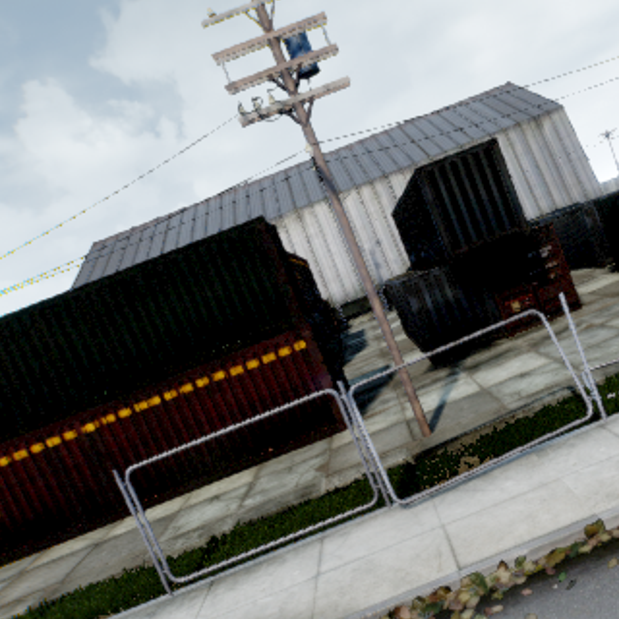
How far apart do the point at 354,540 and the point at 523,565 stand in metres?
2.99

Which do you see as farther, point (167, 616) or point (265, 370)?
point (265, 370)

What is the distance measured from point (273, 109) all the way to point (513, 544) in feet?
30.5

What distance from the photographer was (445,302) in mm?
19915

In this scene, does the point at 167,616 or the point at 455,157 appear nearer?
the point at 167,616

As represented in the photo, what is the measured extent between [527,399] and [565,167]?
4734cm

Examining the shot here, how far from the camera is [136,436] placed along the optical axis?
1679 centimetres

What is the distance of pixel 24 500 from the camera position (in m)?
17.1

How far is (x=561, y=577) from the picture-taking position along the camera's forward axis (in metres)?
6.31

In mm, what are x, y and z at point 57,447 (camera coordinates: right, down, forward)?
(-6412, 3635, 16997)

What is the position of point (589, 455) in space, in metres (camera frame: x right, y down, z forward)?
(4.09, 2.13, 8.48)

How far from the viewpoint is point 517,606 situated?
6179 millimetres

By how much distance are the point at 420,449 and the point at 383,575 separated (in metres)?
4.60

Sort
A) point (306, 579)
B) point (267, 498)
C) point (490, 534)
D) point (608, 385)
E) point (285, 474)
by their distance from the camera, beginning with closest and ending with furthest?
point (490, 534), point (306, 579), point (608, 385), point (267, 498), point (285, 474)

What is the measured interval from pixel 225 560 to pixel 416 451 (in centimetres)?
407

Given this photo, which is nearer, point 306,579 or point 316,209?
point 306,579

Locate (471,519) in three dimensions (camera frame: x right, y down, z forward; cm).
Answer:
(224, 288, 815)

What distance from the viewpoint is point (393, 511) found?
957 centimetres

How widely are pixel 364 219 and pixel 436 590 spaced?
5002 centimetres

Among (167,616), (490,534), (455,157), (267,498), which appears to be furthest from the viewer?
(455,157)

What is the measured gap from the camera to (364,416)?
55.8 feet

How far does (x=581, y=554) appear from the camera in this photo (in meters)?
6.57

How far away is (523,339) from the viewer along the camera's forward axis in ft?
60.7
